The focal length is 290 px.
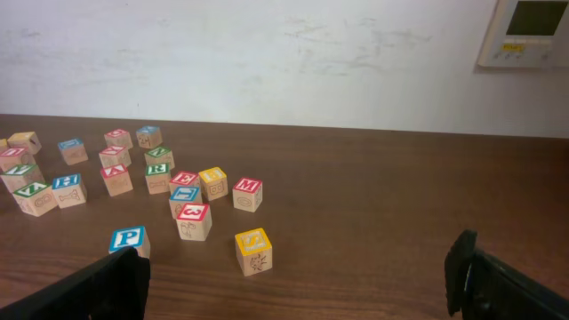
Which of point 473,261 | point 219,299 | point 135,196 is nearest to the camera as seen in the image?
point 473,261

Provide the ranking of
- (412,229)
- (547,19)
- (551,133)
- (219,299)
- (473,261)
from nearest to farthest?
(473,261) < (219,299) < (412,229) < (547,19) < (551,133)

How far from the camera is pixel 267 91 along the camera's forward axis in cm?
60.0

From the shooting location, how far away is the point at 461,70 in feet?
1.825

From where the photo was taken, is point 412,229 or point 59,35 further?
point 59,35

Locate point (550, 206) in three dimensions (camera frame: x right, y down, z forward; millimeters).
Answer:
(379, 67, 403)

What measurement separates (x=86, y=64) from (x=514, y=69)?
2.800 feet

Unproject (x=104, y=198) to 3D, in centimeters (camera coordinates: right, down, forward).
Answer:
(-24.6, 5.5, 39.7)

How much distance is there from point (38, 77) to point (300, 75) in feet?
1.836

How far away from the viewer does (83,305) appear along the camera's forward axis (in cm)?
6.5

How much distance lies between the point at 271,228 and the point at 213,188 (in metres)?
0.100

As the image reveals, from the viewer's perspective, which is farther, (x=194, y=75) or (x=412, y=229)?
(x=194, y=75)

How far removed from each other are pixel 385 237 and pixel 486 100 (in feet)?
1.428

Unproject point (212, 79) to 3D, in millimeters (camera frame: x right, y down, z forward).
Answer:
(-142, -164, 593)

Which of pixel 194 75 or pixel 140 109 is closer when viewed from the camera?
pixel 194 75

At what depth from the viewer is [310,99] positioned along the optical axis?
0.602 meters

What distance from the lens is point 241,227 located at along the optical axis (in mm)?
355

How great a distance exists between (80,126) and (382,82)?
63.5cm

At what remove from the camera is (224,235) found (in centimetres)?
34.2

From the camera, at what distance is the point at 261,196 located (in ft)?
1.286

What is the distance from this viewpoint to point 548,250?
0.331 metres

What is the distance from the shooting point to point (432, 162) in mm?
506

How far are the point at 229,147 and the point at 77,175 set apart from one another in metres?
0.239
